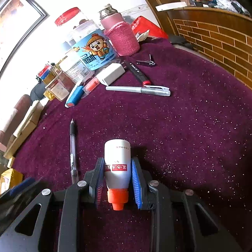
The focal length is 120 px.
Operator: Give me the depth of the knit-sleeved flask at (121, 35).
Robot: 0.267 m
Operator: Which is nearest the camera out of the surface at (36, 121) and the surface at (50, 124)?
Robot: the surface at (50, 124)
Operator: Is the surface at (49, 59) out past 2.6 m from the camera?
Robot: no
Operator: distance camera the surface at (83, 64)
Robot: 0.330 m
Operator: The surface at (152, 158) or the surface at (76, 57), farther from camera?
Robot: the surface at (76, 57)
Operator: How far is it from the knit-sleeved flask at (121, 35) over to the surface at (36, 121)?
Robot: 0.447 m
